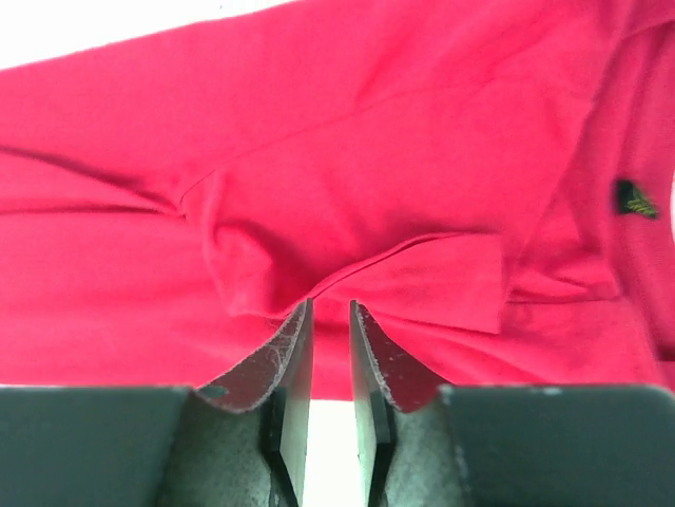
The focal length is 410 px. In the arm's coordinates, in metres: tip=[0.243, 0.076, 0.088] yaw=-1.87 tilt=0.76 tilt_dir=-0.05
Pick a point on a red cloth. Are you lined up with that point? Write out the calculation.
Red cloth: pixel (416, 158)
Spot straight below the gripper: (359, 280)
Gap right in the image ≈ 0.027 m
Gap up in the image ≈ 0.059 m
Image right, in the arm's axes = (cos(yaw), sin(yaw)) = (cos(-1.87), sin(-1.87)) = (-0.295, -0.956)
Image up, in the arm's axes = (-sin(yaw), cos(yaw)) = (0.956, -0.295)
Move = gap right × image right + gap up × image up = 0.027 × (-0.295, -0.956) + 0.059 × (0.956, -0.295) = (0.048, -0.043) m
New position = tip + move = (0.243, 0.076) + (0.048, -0.043) = (0.291, 0.033) m
Length of the move = √(0.048² + (-0.043)²) = 0.064 m
Lined up (within 0.02 m)? 0.064 ≥ 0.02, so no
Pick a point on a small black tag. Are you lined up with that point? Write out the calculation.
Small black tag: pixel (631, 201)
Spot straight below the gripper: (359, 280)
Gap right in the image ≈ 0.124 m
Gap up in the image ≈ 0.039 m
Image right, in the arm's axes = (cos(yaw), sin(yaw)) = (cos(-1.87), sin(-1.87)) = (-0.295, -0.956)
Image up, in the arm's axes = (-sin(yaw), cos(yaw)) = (0.956, -0.295)
Move = gap right × image right + gap up × image up = 0.124 × (-0.295, -0.956) + 0.039 × (0.956, -0.295) = (0.001, -0.130) m
New position = tip + move = (0.243, 0.076) + (0.001, -0.130) = (0.244, -0.054) m
Length of the move = √(0.001² + (-0.130)²) = 0.130 m
Lined up (within 0.02 m)? 0.130 ≥ 0.02, so no
